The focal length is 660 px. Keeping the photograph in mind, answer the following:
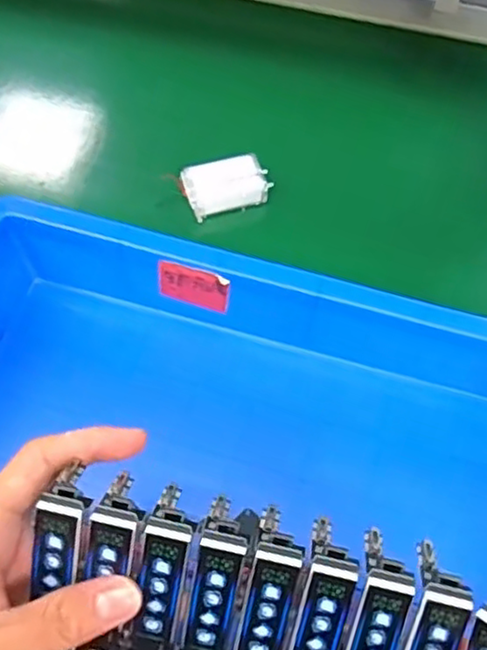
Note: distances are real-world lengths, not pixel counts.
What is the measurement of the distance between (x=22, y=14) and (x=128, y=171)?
0.781ft

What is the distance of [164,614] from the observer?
0.814ft

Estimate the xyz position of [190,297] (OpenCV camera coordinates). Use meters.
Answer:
(-0.034, -0.017, 0.419)

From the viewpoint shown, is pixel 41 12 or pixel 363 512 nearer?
pixel 363 512

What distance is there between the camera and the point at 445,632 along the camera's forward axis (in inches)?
9.15

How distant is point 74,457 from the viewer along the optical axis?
268 millimetres

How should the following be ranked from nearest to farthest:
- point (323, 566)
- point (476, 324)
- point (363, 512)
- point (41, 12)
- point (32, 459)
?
point (323, 566), point (32, 459), point (476, 324), point (363, 512), point (41, 12)

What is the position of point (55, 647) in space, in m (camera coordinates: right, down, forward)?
(-0.066, 0.113, 0.229)

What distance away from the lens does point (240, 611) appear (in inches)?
9.58

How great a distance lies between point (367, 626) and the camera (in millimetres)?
238

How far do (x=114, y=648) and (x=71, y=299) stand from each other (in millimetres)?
261

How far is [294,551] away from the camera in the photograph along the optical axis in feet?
0.780

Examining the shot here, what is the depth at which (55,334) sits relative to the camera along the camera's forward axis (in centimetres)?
45.7

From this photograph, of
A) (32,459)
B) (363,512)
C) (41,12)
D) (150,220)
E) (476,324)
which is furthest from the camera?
(150,220)

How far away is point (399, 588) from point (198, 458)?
227 millimetres

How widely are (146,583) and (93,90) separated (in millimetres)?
858

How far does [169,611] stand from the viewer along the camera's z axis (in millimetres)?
247

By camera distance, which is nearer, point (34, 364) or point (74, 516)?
point (74, 516)

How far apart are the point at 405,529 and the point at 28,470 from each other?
253 mm

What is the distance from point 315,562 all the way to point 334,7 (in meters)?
0.581

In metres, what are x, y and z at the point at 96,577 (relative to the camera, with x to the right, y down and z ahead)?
(-0.055, 0.095, 0.245)

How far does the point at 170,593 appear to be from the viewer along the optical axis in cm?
24.6

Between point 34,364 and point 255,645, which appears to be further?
point 34,364
